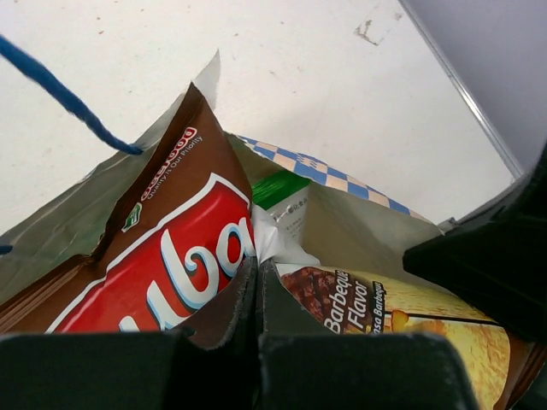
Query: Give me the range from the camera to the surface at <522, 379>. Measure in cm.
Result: It's roughly 14.7 cm from the lens.
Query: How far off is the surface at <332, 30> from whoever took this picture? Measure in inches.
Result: I'd say 21.0 in.
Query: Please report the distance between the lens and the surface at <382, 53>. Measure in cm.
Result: 53.5 cm or so.
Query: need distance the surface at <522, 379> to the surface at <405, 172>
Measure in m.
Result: ~0.374 m
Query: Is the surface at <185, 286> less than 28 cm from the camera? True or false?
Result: True.
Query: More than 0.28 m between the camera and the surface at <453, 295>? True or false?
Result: False.
